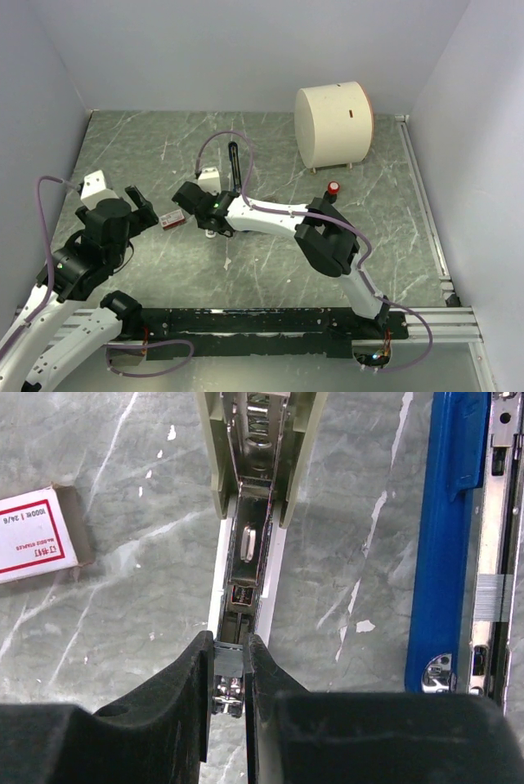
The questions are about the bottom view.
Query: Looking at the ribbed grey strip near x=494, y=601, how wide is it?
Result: 1.5 centimetres.
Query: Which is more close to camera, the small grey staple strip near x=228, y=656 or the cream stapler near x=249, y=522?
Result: The cream stapler.
